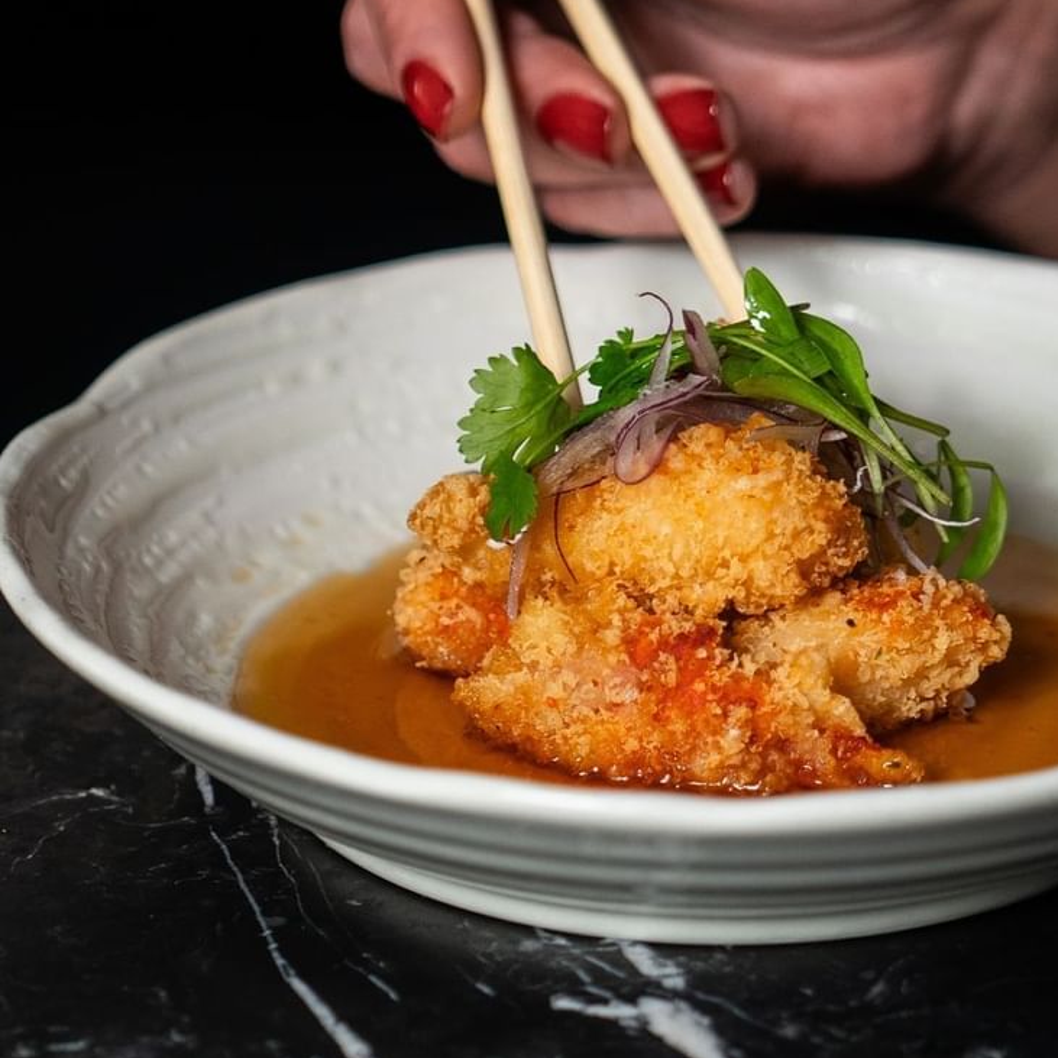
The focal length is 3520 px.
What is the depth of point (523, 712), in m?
0.532
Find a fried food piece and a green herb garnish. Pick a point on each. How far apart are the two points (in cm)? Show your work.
Fried food piece: at (663, 704), depth ~ 52.4 cm
Green herb garnish: at (731, 392), depth ~ 55.8 cm
Offset across the image ~ 4.8 cm
Depth offset = 55.8 - 52.4 = 3.4 cm
Distance = sqrt(offset across the image**2 + depth offset**2) = sqrt(4.8**2 + 3.4**2) = 5.9 cm
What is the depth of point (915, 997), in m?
0.493
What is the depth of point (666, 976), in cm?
49.7
